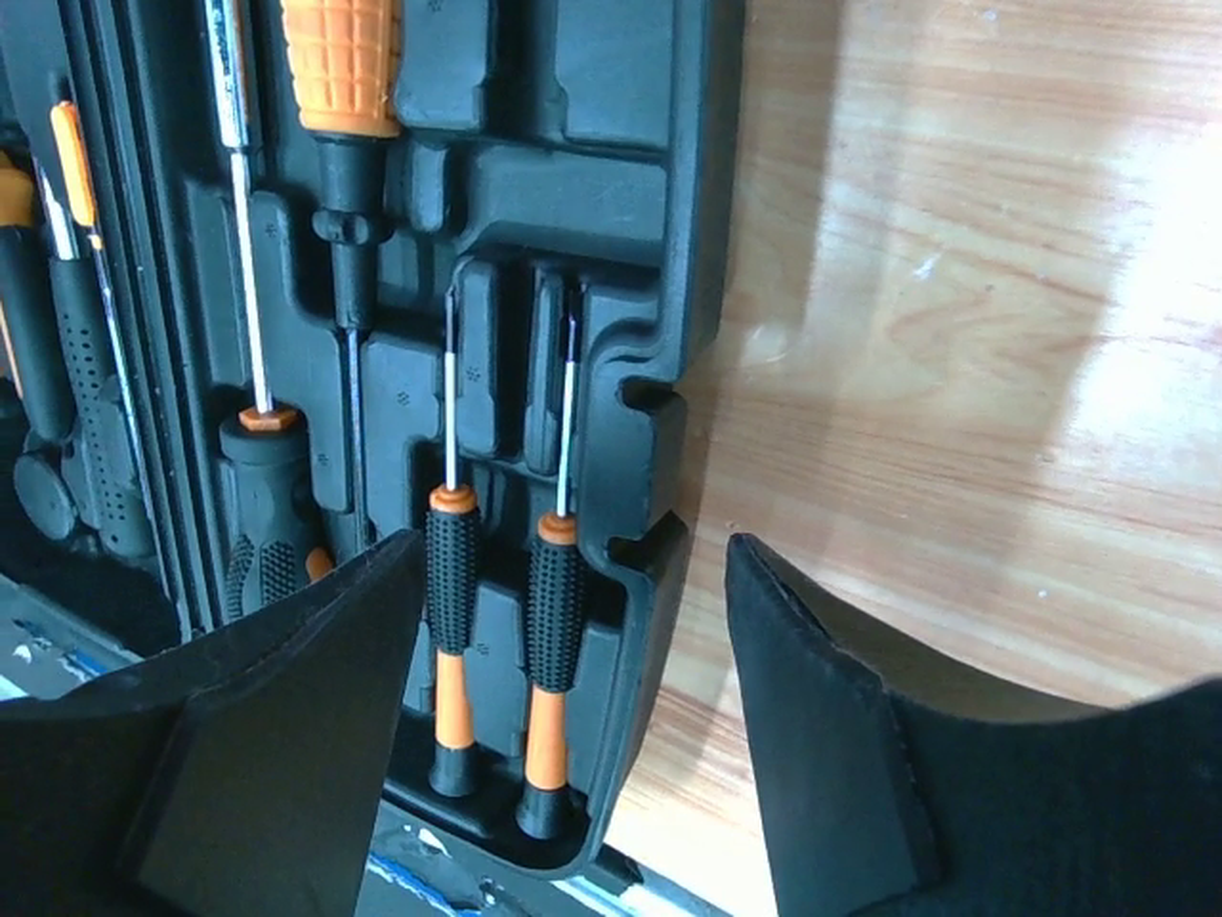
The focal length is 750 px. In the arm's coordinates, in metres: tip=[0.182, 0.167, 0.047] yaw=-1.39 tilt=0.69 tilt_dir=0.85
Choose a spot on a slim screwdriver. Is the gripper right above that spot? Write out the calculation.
Slim screwdriver: at (558, 568)
Spot straight below the gripper: (576, 548)
Offset right in the image ≈ -0.009 m
Offset up in the image ≈ -0.009 m
Image right, in the arm's axes = (cos(yaw), sin(yaw)) = (cos(-1.39), sin(-1.39)) = (0.180, -0.984)
Image up, in the arm's axes = (-sin(yaw), cos(yaw)) = (0.984, 0.180)
Move = offset right * image right + offset up * image up = -0.009 * (0.180, -0.984) + (-0.009) * (0.984, 0.180) = (-0.010, 0.007) m
New position = tip + move = (0.182, 0.167) + (-0.010, 0.007) = (0.172, 0.174) m
Distance to move = sqrt((-0.010)^2 + 0.007^2) = 0.012 m
Lined up (within 0.02 m)? 0.012 < 0.02, so yes
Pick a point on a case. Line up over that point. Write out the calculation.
Case: at (562, 157)
Spot straight below the gripper: (576, 548)
Offset right in the image ≈ -0.015 m
Offset up in the image ≈ 0.075 m
Image right, in the arm's axes = (cos(yaw), sin(yaw)) = (cos(-1.39), sin(-1.39)) = (0.180, -0.984)
Image up, in the arm's axes = (-sin(yaw), cos(yaw)) = (0.984, 0.180)
Move = offset right * image right + offset up * image up = -0.015 * (0.180, -0.984) + 0.075 * (0.984, 0.180) = (0.071, 0.028) m
New position = tip + move = (0.182, 0.167) + (0.071, 0.028) = (0.253, 0.195) m
Distance to move = sqrt(0.071^2 + 0.028^2) = 0.076 m
Lined up before moving (within 0.02 m)? 0.076 >= 0.02, so no
